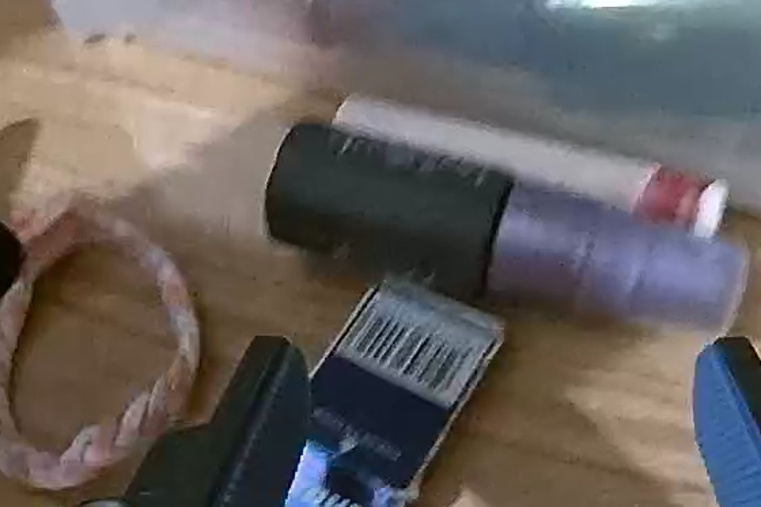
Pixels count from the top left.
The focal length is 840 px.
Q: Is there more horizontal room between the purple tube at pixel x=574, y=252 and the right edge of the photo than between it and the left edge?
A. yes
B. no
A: B.
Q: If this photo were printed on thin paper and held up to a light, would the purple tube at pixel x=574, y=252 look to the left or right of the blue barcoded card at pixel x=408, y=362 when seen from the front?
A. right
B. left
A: A.
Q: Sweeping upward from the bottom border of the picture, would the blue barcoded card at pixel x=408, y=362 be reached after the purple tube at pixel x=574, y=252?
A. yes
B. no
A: B.
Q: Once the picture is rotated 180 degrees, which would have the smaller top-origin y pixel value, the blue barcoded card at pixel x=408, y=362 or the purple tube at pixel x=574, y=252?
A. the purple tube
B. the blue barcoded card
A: B.
